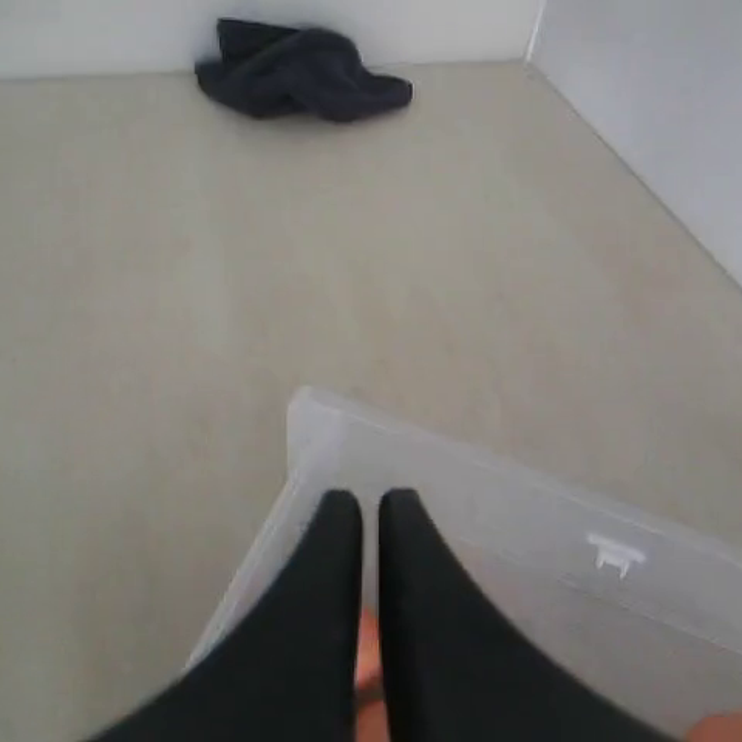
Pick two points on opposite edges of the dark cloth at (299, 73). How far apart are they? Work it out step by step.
Real span ≈ 22.5 cm
Opposite edges: (197, 63), (412, 85)
Span in pixels = √((412 - 197)² + (85 - 63)²) = 216 px
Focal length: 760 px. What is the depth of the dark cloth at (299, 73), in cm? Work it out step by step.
Distance from the camera = focal length × real span / span in pixels = 760 × 22.5 / 216 = 79.2 cm
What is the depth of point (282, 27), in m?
0.795
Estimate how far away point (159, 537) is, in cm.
40.4
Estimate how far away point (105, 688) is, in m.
0.347
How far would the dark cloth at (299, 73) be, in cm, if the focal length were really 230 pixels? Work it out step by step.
Distance from the camera = focal length × real span / span in pixels = 230 × 22.5 / 216 = 24.0 cm
